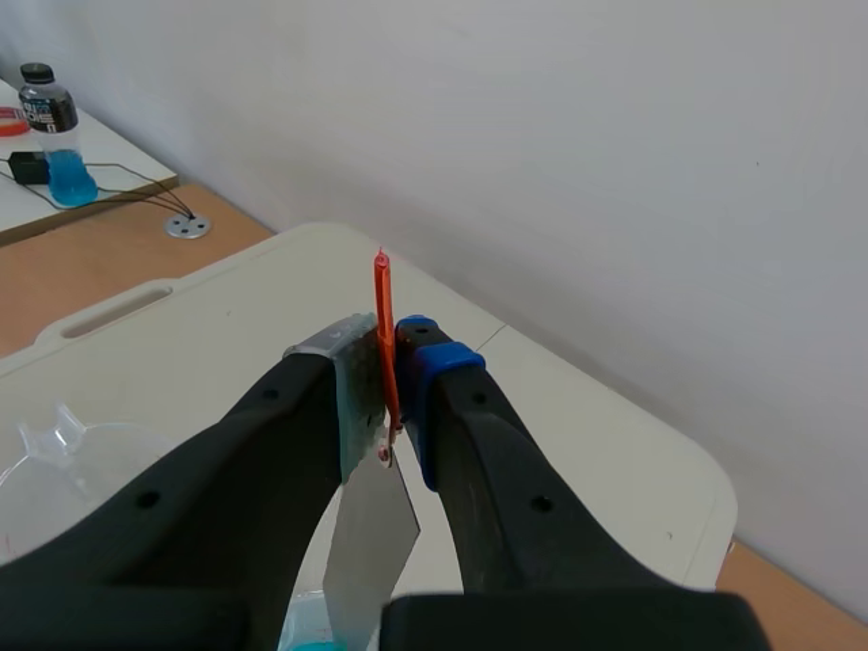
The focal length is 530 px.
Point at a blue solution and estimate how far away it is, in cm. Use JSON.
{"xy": [71, 183], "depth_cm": 90.0}
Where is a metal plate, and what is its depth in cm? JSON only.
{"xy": [179, 224], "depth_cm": 93.6}
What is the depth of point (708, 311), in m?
0.578
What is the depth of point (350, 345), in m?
0.109
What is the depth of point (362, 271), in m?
0.596
